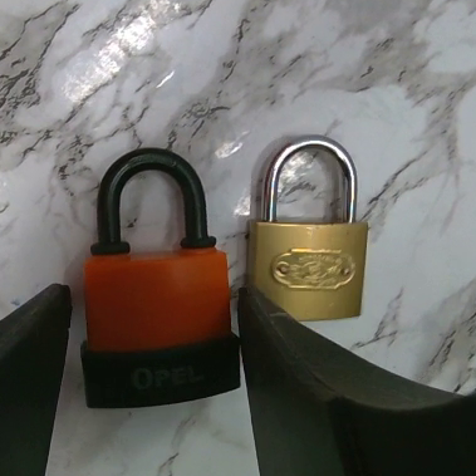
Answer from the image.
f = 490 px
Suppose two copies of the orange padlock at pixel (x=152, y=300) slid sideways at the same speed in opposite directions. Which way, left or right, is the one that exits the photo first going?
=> Left
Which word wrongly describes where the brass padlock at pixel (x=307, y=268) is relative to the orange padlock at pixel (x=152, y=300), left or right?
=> Left
